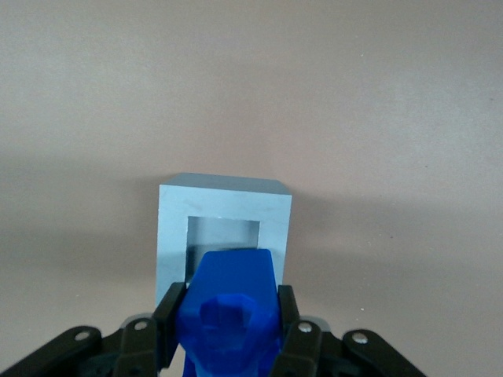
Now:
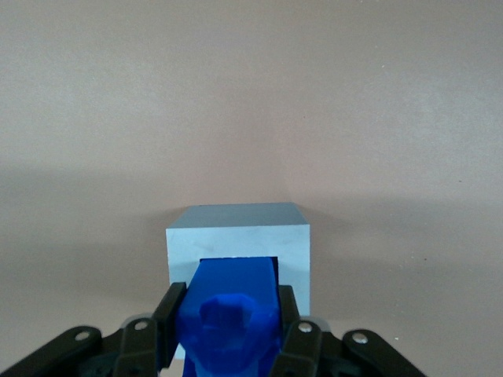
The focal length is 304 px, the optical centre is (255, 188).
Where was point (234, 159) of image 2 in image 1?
[219, 135]
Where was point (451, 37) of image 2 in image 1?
[425, 32]
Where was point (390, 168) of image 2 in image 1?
[363, 151]
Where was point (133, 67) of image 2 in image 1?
[125, 41]
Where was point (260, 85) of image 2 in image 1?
[247, 65]
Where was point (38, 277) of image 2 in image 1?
[24, 240]
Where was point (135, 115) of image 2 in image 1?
[126, 88]
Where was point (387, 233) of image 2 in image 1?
[358, 211]
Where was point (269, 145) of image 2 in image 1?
[253, 123]
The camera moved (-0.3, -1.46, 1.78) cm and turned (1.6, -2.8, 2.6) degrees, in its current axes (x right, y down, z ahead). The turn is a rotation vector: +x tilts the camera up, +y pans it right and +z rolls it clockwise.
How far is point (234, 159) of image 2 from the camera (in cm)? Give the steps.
Same point in image 1: (219, 135)
Lens distortion: small
Without the rotation = (219, 135) rotated by (-1.6, 2.8, -2.6) degrees = (232, 145)
Disparity in y = 145 - 159 = -14 px
Pixels from centre = 145 - 188 = -43 px
Depth = (focal length * move down - pixels from centre * move ahead) / disparity = (304 * (-1.46) - (-43) * 1.78) / (-14) = (-443.84 - (-76.54)) / (-14) = -367.3 / (-14) = 26.2 cm
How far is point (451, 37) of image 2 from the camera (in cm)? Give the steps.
Same point in image 1: (425, 32)
Lens distortion: small
Without the rotation = (425, 32) rotated by (-1.6, 2.8, -2.6) degrees = (435, 30)
Disparity in x = 435 - 451 = -16 px
Pixels from centre = 435 - 255 = 180 px
Depth = (focal length * move right - pixels from centre * move ahead) / disparity = (304 * (-0.3) - 180 * 1.78) / (-16) = (-91.2 - 320.4) / (-16) = -411.6 / (-16) = 25.7 cm
